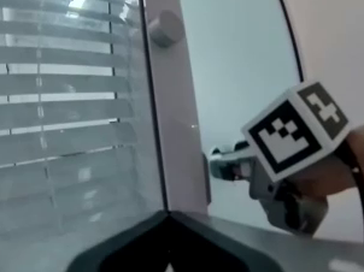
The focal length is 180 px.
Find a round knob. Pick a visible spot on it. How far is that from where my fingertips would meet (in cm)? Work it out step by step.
Where the fingertips would meet: pixel (173, 203), depth: about 11.0 cm
Round knob: pixel (162, 31), depth: about 13.7 cm
Ahead = object depth - fingertip depth = 13.7 - 11.0 = 2.7 cm
Right of the fingertips: about -0.7 cm
Down from the fingertips: about -12.5 cm
Distance = sqrt(ahead^2 + right^2 + down^2) = sqrt(2.7^2 + (-0.7)^2 + (-12.5)^2) = 12.8 cm
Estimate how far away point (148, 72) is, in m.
0.144
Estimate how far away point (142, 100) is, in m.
0.140
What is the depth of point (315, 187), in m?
0.150
